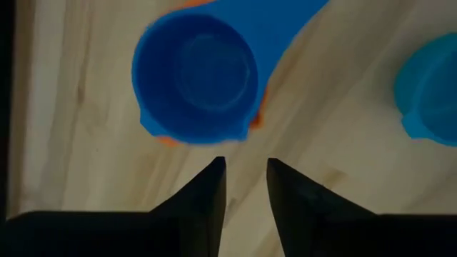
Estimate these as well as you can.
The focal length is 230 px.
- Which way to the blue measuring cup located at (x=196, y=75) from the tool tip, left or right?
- Left
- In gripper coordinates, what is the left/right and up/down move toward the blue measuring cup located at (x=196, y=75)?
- Left: 34 millimeters, then up: 36 millimeters
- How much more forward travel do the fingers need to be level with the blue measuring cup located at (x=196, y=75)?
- Approx. 73 millimeters
